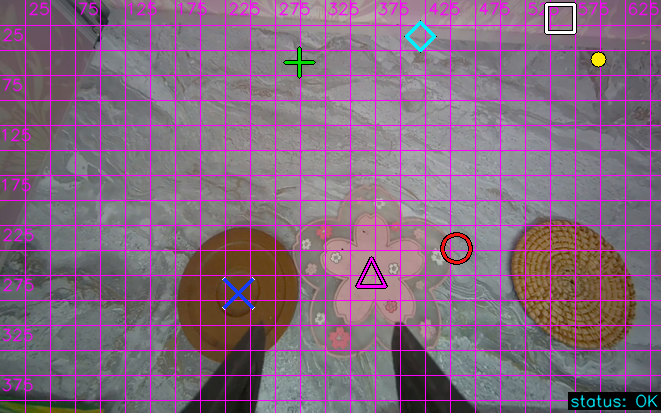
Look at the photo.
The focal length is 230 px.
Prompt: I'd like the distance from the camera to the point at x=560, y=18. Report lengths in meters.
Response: ~0.302 meters

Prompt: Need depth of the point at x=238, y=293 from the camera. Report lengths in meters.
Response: ~0.216 meters

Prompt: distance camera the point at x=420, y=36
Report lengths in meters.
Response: ~0.303 meters

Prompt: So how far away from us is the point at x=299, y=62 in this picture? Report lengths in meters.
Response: ~0.294 meters

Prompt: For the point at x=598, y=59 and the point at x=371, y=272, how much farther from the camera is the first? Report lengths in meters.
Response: ~0.064 meters

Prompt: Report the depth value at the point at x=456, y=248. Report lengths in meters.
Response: ~0.231 meters

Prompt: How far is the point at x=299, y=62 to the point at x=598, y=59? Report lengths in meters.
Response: ~0.375 meters

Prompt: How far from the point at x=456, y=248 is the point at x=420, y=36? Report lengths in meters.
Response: ~0.257 meters

